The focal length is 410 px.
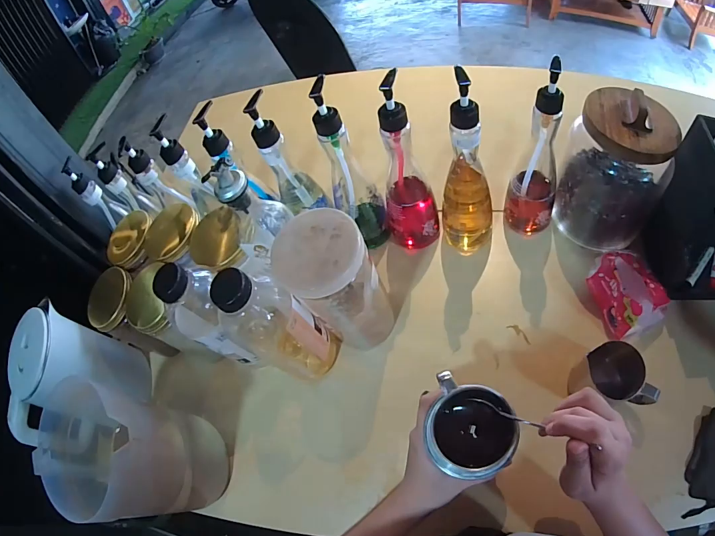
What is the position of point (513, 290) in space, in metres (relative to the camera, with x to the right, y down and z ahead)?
(0.215, 0.028, 0.539)

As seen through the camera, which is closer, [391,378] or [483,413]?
[483,413]

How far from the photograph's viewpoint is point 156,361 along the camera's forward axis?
0.636 metres

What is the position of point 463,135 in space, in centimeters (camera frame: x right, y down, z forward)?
(10.5, -14.3, 40.9)

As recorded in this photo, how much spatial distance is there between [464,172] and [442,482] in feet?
1.132

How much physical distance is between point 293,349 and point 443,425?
0.934 ft

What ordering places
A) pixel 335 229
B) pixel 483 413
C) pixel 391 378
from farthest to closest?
pixel 391 378
pixel 335 229
pixel 483 413

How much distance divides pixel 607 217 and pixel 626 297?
114mm

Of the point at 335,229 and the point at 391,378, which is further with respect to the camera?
the point at 391,378

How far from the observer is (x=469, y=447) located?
32.3 centimetres

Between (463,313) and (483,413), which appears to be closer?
(483,413)

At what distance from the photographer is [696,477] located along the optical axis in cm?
34.9

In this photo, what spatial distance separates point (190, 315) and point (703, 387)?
687 mm

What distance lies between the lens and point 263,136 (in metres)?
0.441

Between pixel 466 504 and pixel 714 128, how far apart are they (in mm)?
562

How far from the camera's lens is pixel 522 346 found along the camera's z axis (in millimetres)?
501

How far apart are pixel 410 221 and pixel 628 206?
0.300m

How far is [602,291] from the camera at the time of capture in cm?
49.2

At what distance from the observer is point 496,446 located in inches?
12.40

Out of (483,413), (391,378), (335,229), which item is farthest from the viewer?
(391,378)

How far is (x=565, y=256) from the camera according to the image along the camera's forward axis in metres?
0.541

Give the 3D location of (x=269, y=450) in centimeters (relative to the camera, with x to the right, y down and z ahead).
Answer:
(-13.3, 24.2, 51.8)

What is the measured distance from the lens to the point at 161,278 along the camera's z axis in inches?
15.72
